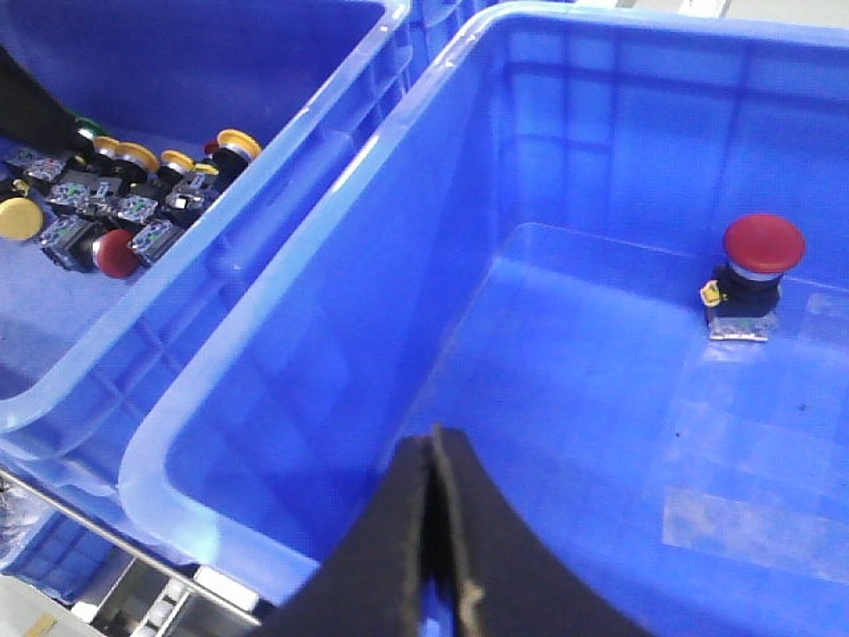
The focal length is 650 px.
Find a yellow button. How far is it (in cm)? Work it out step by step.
Position in the image: (21, 218)
Edges: (21, 198), (21, 240)
Size in pixels = 240 − 198 = 42 px
Actual size ≈ 3.5 cm
Distance = focal length × actual size ÷ size in pixels = 650 × 3.5 ÷ 42 = 54.2 cm
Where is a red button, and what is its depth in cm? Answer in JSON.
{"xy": [764, 244], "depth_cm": 32.3}
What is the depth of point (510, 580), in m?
0.07
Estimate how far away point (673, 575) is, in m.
0.31
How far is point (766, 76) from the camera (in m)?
0.31
